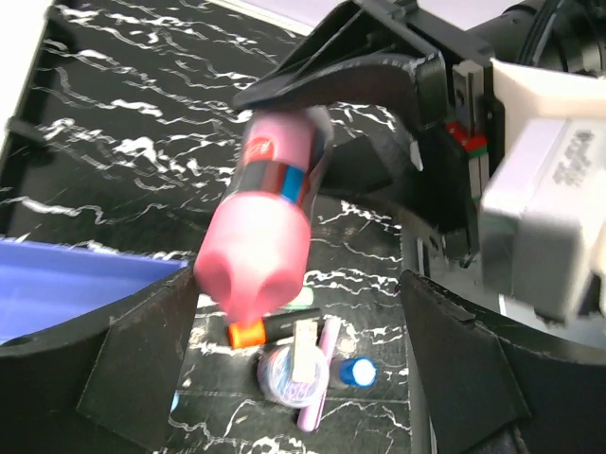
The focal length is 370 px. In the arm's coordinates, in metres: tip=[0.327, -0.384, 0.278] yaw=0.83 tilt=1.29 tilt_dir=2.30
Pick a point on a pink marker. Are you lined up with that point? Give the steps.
Pink marker: at (251, 262)
Going straight down, the gripper lands at: (299, 278)
Gap right in the picture ≈ -0.023 m
Gap up in the picture ≈ -0.001 m
Picture right, in the arm's axes = (cos(yaw), sin(yaw)) = (cos(0.83), sin(0.83)) = (0.675, 0.738)
Picture up, in the arm's axes = (-sin(yaw), cos(yaw)) = (-0.738, 0.675)
Move = gap right × picture right + gap up × picture up = -0.023 × (0.675, 0.738) + (-0.001) × (-0.738, 0.675) = (-0.015, -0.018) m
New position = tip + move = (0.327, -0.384) + (-0.015, -0.018) = (0.312, -0.402) m
Length of the move = √((-0.015)² + (-0.018)²) = 0.023 m
Lined up (within 0.02 m)? 0.023 ≥ 0.02, so no
